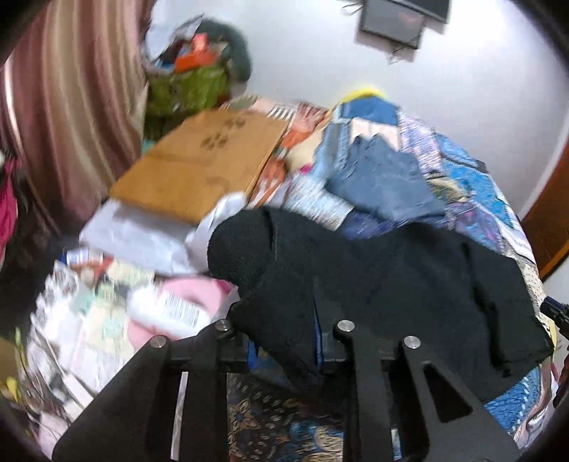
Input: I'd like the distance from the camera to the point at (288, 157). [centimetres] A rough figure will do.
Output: About 52 cm
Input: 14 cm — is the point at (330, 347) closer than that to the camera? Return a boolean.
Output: True
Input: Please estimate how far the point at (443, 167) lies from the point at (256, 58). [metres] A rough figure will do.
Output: About 1.40 m
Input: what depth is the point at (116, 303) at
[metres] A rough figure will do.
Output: About 0.31 m
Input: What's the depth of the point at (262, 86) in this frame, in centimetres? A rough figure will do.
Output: About 135 cm
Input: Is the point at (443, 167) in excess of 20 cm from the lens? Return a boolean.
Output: True
